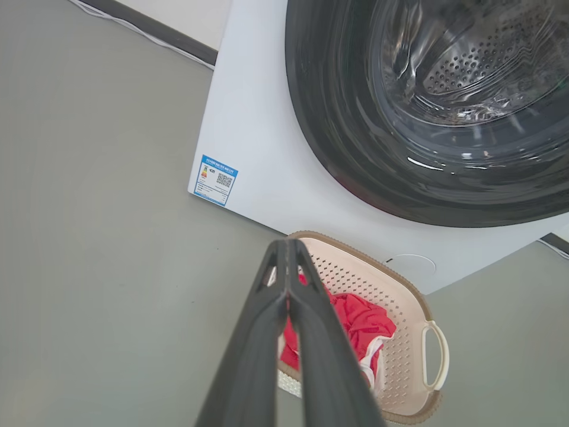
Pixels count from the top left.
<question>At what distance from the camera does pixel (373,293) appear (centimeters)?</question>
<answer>61.2 centimeters.</answer>
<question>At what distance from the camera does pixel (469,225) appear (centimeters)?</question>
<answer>50.1 centimeters.</answer>
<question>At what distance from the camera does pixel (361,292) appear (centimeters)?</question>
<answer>61.9 centimeters.</answer>
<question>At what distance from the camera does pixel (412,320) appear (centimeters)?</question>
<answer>59.7 centimeters.</answer>
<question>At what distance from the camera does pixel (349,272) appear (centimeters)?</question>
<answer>61.0 centimeters.</answer>
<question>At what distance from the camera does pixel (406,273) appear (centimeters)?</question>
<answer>69.8 centimeters.</answer>
